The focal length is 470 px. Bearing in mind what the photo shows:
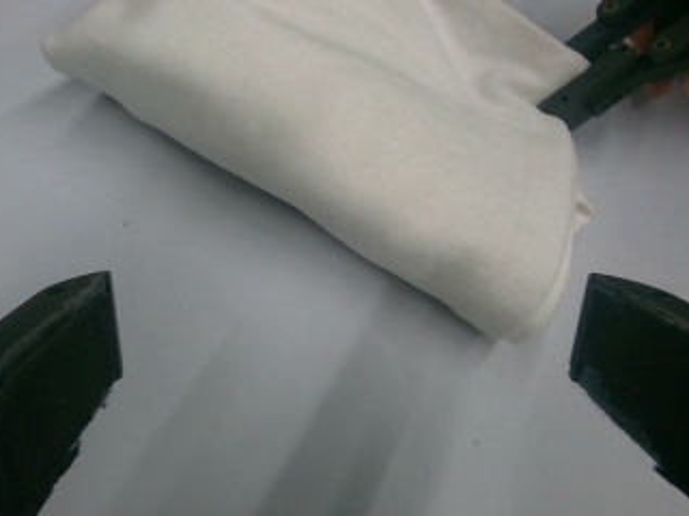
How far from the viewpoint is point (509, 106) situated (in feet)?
0.605

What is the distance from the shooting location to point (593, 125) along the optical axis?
0.229 metres

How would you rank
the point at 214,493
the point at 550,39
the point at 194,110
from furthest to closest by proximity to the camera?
1. the point at 550,39
2. the point at 194,110
3. the point at 214,493

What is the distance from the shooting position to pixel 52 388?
2.47 inches

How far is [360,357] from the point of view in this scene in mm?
141

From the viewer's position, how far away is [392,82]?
0.496 feet

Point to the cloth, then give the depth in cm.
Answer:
[354,140], 13.8 cm

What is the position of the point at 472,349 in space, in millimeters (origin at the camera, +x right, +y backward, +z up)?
(40, -153, -29)

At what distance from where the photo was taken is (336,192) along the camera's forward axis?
0.137m

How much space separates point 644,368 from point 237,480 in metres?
0.093

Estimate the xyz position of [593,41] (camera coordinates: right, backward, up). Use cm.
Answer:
(10.3, -20.3, 9.0)

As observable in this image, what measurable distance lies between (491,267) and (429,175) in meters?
0.033

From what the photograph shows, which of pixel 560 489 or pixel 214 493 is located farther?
pixel 560 489

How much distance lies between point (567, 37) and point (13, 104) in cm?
27.0

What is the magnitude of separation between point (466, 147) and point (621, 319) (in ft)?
0.279

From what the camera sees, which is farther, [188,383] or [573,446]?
[573,446]

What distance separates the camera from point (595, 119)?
23.2cm

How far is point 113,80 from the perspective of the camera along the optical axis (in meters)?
0.138
